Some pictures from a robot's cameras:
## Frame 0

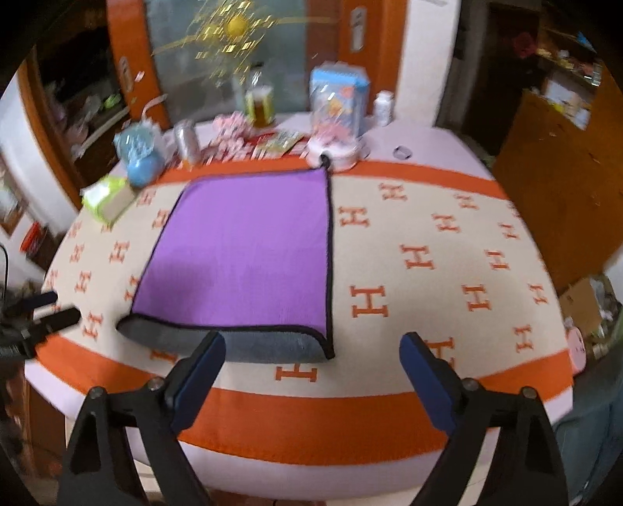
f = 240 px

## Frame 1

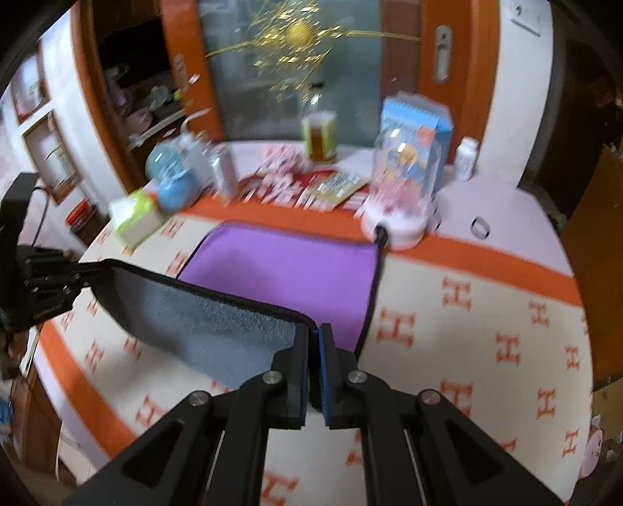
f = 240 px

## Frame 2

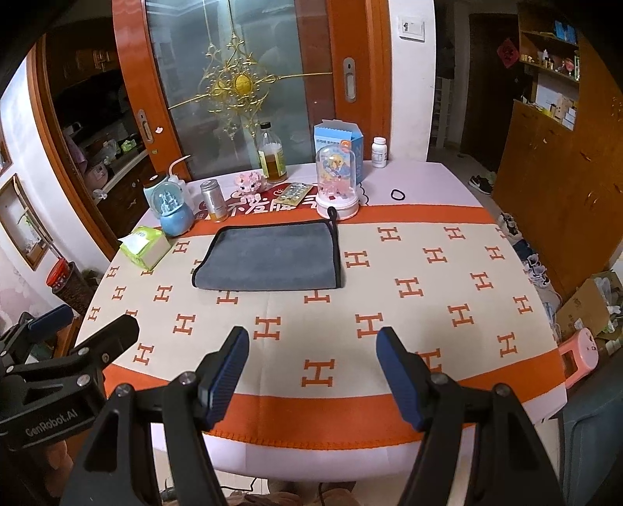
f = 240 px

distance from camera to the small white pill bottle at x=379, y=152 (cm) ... 70
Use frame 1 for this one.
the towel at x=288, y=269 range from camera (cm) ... 33
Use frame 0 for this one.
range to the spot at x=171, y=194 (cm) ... 42
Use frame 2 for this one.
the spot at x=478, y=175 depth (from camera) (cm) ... 199
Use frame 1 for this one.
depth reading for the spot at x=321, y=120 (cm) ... 43
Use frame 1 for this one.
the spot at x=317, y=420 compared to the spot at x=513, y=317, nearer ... spot at x=317, y=420
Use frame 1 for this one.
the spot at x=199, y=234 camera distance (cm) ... 40
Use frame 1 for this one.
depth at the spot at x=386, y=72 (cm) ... 43
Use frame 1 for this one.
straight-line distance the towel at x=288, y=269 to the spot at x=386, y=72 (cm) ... 55
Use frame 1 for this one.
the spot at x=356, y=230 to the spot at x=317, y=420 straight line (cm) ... 28
